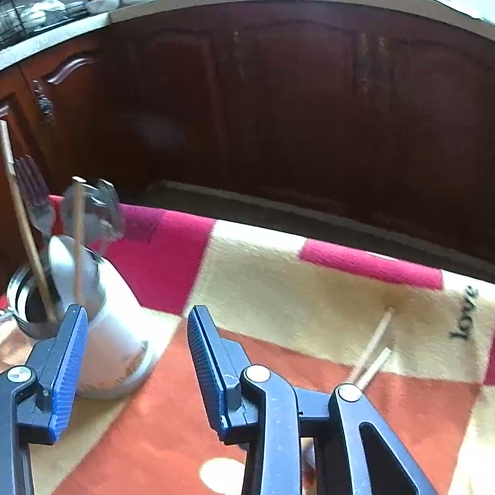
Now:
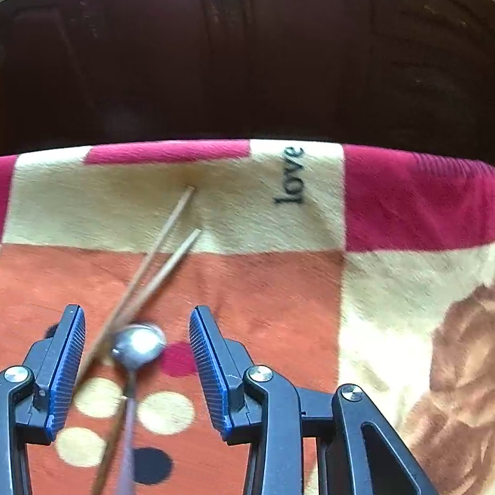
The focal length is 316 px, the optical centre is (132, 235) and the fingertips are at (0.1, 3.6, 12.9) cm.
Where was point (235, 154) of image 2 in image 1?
[432, 285]
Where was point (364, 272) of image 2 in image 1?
[487, 402]
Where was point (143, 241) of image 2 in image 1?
[342, 352]
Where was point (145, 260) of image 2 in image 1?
[348, 373]
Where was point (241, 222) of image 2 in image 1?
[422, 349]
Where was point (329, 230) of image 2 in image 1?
[477, 366]
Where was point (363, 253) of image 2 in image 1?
[491, 387]
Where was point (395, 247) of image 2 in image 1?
out of view
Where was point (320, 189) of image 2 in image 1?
[480, 329]
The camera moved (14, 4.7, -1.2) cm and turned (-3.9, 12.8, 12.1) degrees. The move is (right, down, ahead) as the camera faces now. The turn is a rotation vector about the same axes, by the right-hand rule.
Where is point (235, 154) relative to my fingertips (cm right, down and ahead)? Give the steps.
In image 1: (432, 285)
Lens distortion: too large to triangulate
Depth ~ 25.4 cm
Right of the camera ~ 8.9 cm
Down from the camera ~ -6.9 cm
Offset = (right, down, depth) - fingertips = (8.9, -6.9, 25.4) - (0.1, 3.6, 12.9) = (8.8, -10.5, 12.5) cm
Between the fingers? no
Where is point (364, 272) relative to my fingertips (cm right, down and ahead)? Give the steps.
In image 1: (487, 402)
Lens distortion: too large to triangulate
Depth ~ 19.6 cm
Right of the camera ~ 18.1 cm
Down from the camera ~ 2.9 cm
Offset = (right, down, depth) - fingertips = (18.1, 2.9, 19.6) - (0.1, 3.6, 12.9) = (18.0, -0.7, 6.7) cm
Between the fingers? no
